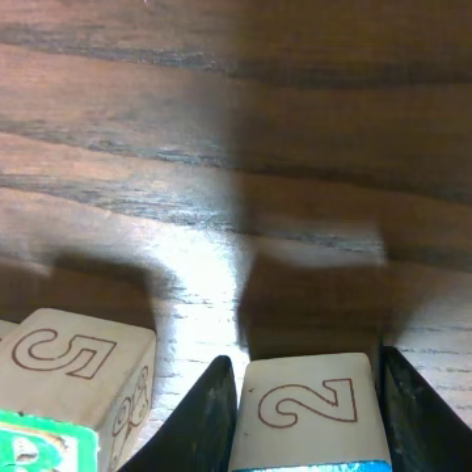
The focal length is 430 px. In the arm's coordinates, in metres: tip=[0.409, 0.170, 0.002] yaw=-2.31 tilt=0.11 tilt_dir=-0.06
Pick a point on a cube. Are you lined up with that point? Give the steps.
Cube: at (45, 411)
Where the gripper would land: (295, 390)
Error right in the picture ≈ -0.045 m
Error up in the picture ≈ 0.008 m (measured in the arm's xy plane; from this camera angle, the point appears below the landing spot)
Picture right, in the arm's axes = (cos(yaw), sin(yaw)) = (cos(-2.31), sin(-2.31)) = (-0.674, -0.739)
Picture up, in the arm's axes = (-sin(yaw), cos(yaw)) = (0.739, -0.674)
Move = error right × picture right + error up × picture up = -0.045 × (-0.674, -0.739) + 0.008 × (0.739, -0.674) = (0.036, 0.028) m
Goal = tip + move = (0.409, 0.170) + (0.036, 0.028) = (0.445, 0.198) m
Distance to move = √(0.036² + 0.028²) = 0.046 m
Lined up (within 0.02 m)? 0.046 ≥ 0.02, so no
